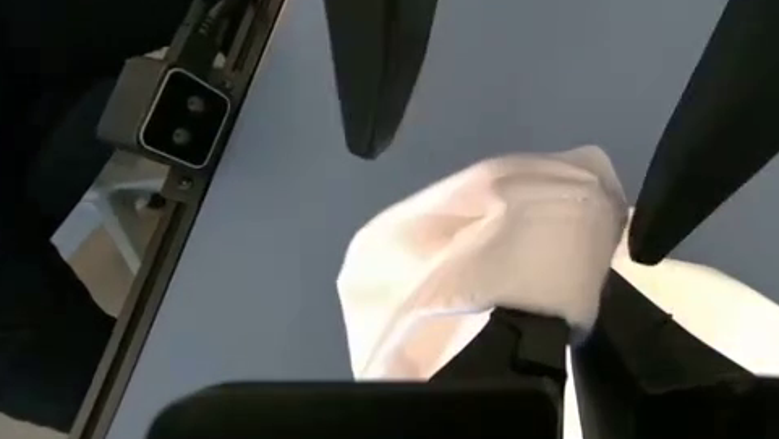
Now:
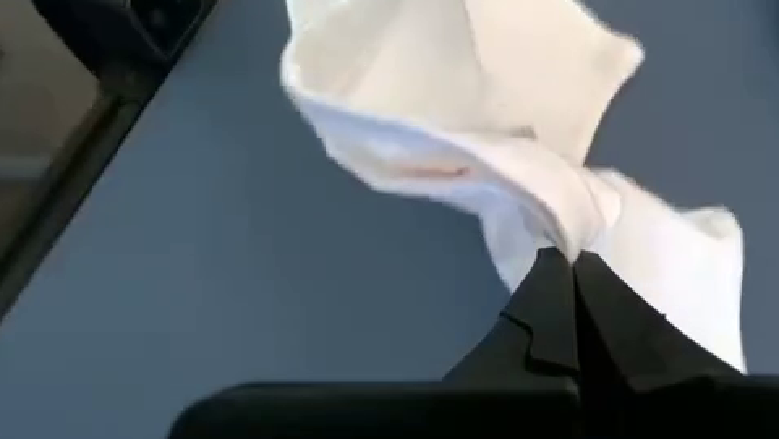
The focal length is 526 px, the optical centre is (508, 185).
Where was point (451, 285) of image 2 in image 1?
hidden
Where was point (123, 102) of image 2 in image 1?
[183, 206]
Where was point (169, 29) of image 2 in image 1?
[196, 142]
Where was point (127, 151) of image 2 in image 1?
[187, 256]
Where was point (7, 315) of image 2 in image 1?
[115, 412]
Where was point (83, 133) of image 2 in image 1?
[156, 242]
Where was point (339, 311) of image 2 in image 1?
hidden
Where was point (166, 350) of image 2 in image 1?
out of view
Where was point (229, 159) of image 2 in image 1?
[267, 256]
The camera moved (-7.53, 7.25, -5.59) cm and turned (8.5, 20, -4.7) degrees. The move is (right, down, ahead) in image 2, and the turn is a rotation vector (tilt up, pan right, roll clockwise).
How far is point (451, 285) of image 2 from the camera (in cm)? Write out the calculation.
Match in image 1: hidden, so can't triangulate
Depth by eye ≈ 27.0 cm
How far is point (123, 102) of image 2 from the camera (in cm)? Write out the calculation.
Match in image 1: (183, 206)
Lens distortion: small
Corrected for the turn = (183, 206) rotated by (-8.5, -20, 4.7) degrees = (-173, 262)
Shift in x = -173 − 123 = -296 px
Pixels from centre = -173 − 508 = -681 px
Depth = (focal length × move right − pixels from centre × move ahead) / shift = (526 × (-7.53) − (-681) × (-5.59)) / (-296) = (-3960.78 − 3806.79) / (-296) = -7767.57 / (-296) = 26.2 cm
